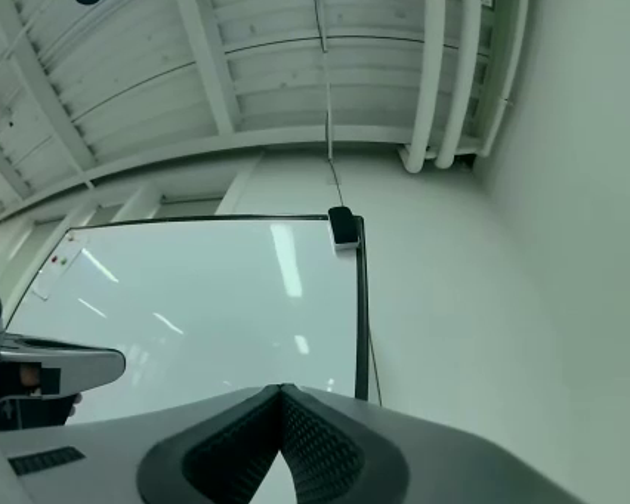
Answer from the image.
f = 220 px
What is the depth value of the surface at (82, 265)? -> about 50.9 cm
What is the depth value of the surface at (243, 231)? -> about 55.3 cm
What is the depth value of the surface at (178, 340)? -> about 36.4 cm
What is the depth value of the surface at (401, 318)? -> about 73.2 cm
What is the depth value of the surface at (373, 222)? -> about 104.6 cm
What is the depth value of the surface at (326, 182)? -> about 128.0 cm
